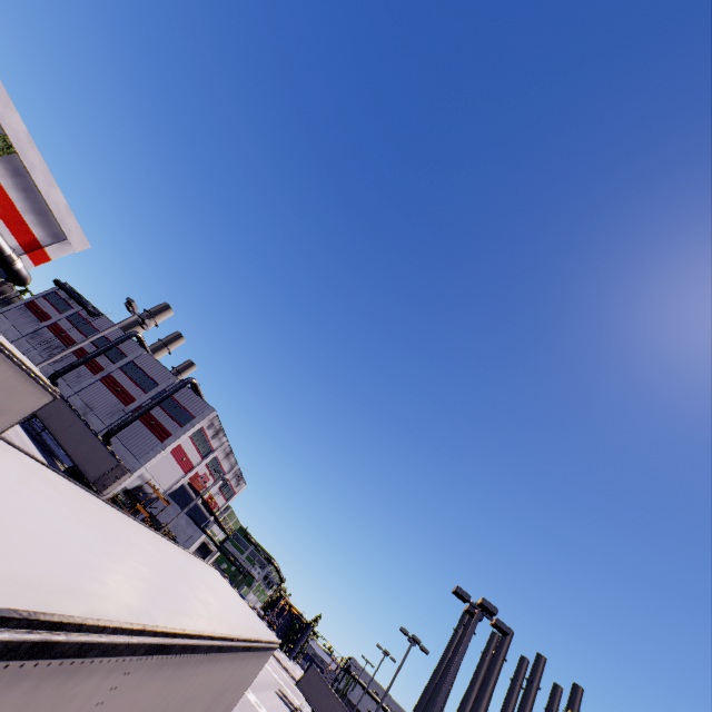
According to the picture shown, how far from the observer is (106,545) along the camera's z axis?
393 cm

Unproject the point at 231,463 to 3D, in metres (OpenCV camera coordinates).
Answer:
(-19.90, 17.23, 57.12)

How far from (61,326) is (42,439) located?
25.4 m

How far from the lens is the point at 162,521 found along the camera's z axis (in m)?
44.8

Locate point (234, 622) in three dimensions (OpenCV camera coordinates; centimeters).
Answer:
(-216, 473, 632)

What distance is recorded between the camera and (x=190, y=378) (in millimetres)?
48062

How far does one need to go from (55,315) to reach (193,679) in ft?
231

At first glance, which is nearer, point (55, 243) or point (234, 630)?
point (234, 630)

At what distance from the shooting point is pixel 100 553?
359cm

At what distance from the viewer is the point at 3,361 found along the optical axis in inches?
460

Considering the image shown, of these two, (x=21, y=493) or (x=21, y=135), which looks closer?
(x=21, y=493)

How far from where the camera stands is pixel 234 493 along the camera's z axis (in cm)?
6284

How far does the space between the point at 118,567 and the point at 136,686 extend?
1.07 metres

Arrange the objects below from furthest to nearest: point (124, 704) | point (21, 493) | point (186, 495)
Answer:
point (186, 495), point (124, 704), point (21, 493)

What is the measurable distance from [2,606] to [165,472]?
5053 cm

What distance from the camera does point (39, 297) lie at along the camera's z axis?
59375 millimetres

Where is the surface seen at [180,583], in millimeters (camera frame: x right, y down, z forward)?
(-2640, 3427, 5363)

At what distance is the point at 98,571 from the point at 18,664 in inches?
50.1

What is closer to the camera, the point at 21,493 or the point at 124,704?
the point at 21,493

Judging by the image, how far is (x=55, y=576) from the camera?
2.49 meters

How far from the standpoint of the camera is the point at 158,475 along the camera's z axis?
44.4 meters

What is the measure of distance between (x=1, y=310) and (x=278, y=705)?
67608 mm

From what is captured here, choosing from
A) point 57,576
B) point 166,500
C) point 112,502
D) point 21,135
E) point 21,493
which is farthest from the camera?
point 166,500
